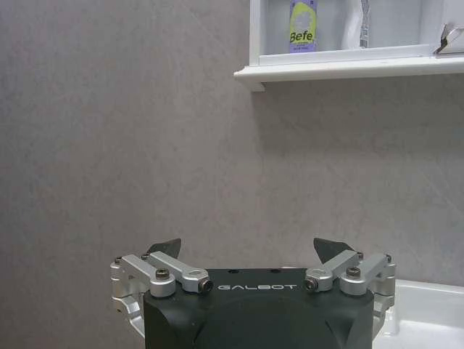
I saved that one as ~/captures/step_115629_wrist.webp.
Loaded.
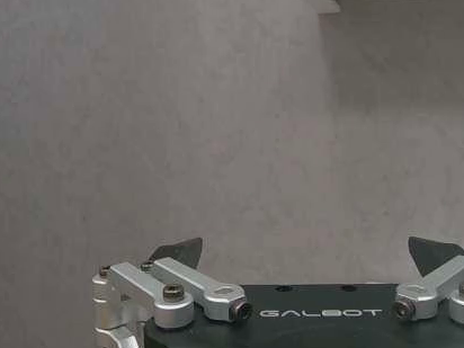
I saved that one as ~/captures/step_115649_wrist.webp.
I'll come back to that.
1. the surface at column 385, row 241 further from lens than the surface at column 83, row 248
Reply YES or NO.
NO.
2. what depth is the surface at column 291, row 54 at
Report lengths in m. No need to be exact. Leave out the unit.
0.60
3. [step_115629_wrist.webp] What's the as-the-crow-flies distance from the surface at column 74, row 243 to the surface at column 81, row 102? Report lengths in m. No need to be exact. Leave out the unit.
0.37
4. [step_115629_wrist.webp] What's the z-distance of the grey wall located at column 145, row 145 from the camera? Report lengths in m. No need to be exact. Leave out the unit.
0.67
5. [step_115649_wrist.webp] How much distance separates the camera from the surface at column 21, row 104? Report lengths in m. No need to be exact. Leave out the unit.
0.79
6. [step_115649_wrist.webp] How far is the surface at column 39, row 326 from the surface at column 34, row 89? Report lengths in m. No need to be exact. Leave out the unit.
0.42
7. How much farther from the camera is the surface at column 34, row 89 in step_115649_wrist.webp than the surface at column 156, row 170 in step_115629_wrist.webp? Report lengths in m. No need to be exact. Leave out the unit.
0.10
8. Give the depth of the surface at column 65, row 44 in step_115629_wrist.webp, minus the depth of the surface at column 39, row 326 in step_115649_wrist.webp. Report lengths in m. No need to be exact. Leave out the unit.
-0.16
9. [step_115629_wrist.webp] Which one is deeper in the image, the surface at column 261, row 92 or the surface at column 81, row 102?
surface at column 81, row 102
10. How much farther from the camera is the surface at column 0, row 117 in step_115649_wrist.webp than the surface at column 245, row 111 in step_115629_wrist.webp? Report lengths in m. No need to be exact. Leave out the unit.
0.21
